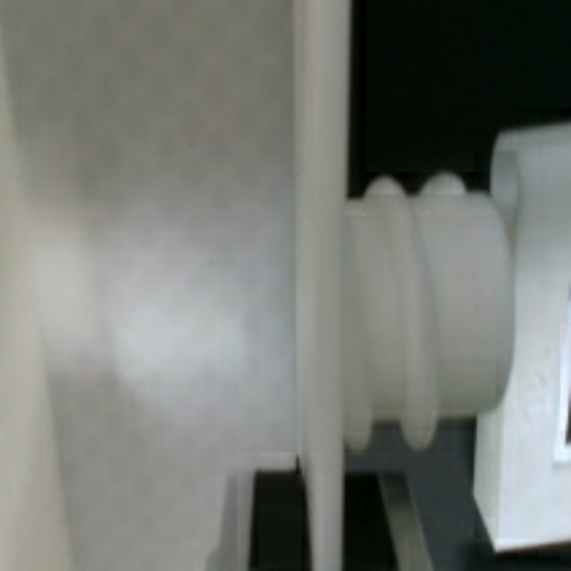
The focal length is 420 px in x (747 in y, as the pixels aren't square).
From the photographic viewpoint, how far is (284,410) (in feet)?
0.339

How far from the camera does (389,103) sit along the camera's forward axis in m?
0.090

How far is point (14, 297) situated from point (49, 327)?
0.033 feet

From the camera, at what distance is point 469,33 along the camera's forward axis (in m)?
0.088

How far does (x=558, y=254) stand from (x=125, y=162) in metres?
0.089

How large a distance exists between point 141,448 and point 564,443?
97mm

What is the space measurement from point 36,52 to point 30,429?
0.146 feet

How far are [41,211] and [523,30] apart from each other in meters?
0.104

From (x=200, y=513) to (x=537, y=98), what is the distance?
9.5 centimetres

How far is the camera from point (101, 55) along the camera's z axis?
85 millimetres

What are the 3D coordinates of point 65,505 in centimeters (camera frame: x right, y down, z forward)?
(-5.4, 3.0, 10.5)

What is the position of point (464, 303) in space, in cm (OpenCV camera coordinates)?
(2.7, 0.1, 6.5)

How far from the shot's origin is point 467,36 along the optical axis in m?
0.088

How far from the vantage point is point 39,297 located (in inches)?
3.72

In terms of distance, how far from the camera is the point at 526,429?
0.093 metres

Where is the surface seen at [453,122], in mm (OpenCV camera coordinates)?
(36, -20, 92)

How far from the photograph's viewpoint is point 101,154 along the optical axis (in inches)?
3.50

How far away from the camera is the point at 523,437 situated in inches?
3.68
